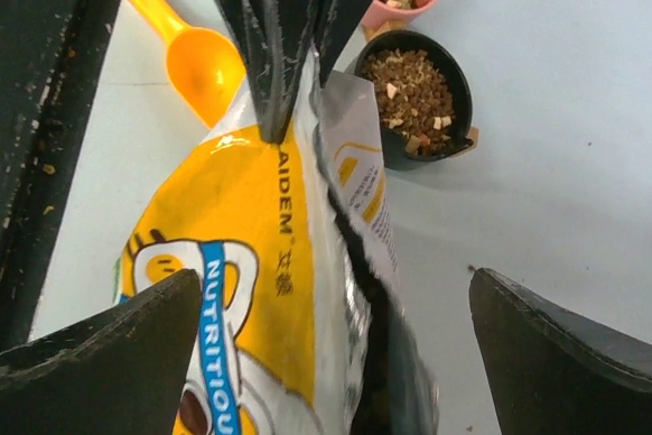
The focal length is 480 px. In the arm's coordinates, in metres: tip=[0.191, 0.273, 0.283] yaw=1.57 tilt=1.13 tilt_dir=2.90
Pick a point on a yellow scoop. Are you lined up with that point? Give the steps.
Yellow scoop: at (202, 57)
Where the gripper would land if lowered straight down: (334, 277)
Gap right in the image ≈ -0.005 m
Gap up in the image ≈ 0.194 m
Image right, in the arm's axes = (cos(yaw), sin(yaw)) = (cos(1.57), sin(1.57)) = (0.001, 1.000)
Image up, in the arm's axes = (-sin(yaw), cos(yaw)) = (-1.000, 0.001)
Move = gap right × image right + gap up × image up = -0.005 × (0.001, 1.000) + 0.194 × (-1.000, 0.001) = (-0.194, -0.005) m
Target = tip + move = (0.191, 0.273) + (-0.194, -0.005) = (-0.003, 0.268) m
Length of the move = √((-0.194)² + (-0.005)²) = 0.194 m
Lined up (within 0.02 m)? 0.194 ≥ 0.02, so no
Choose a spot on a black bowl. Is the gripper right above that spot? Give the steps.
Black bowl: at (407, 40)
Where the gripper would land if lowered straight down: (334, 277)
Gap right in the image ≈ 0.180 m
Gap up in the image ≈ 0.245 m
Image right, in the arm's axes = (cos(yaw), sin(yaw)) = (cos(1.57), sin(1.57)) = (0.001, 1.000)
Image up, in the arm's axes = (-sin(yaw), cos(yaw)) = (-1.000, 0.001)
Move = gap right × image right + gap up × image up = 0.180 × (0.001, 1.000) + 0.245 × (-1.000, 0.001) = (-0.245, 0.180) m
Target = tip + move = (0.191, 0.273) + (-0.245, 0.180) = (-0.054, 0.453) m
Length of the move = √((-0.245)² + 0.180²) = 0.304 m
Lined up (within 0.02 m)? 0.304 ≥ 0.02, so no
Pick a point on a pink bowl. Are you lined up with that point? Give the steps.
Pink bowl: at (390, 15)
Where the gripper would land if lowered straight down: (334, 277)
Gap right in the image ≈ 0.159 m
Gap up in the image ≈ 0.264 m
Image right, in the arm's axes = (cos(yaw), sin(yaw)) = (cos(1.57), sin(1.57)) = (0.001, 1.000)
Image up, in the arm's axes = (-sin(yaw), cos(yaw)) = (-1.000, 0.001)
Move = gap right × image right + gap up × image up = 0.159 × (0.001, 1.000) + 0.264 × (-1.000, 0.001) = (-0.264, 0.159) m
Target = tip + move = (0.191, 0.273) + (-0.264, 0.159) = (-0.073, 0.432) m
Length of the move = √((-0.264)² + 0.159²) = 0.308 m
Lined up (within 0.02 m)? 0.308 ≥ 0.02, so no
